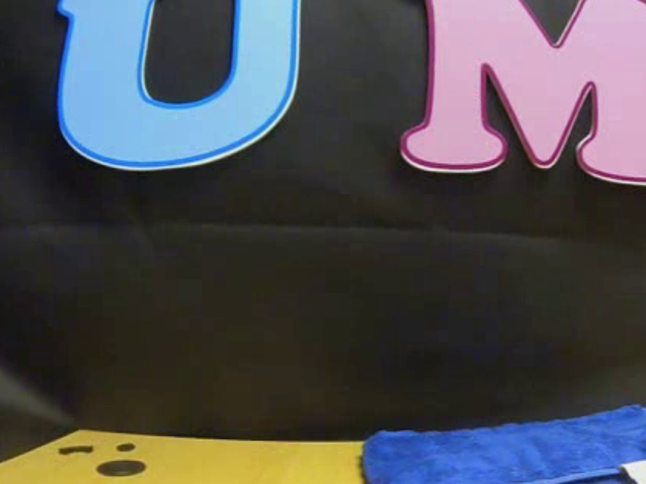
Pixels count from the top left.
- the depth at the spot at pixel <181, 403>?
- 54.5 cm
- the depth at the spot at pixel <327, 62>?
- 51.0 cm
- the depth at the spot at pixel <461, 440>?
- 45.7 cm
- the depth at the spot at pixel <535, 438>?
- 43.0 cm
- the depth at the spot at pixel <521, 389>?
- 53.3 cm
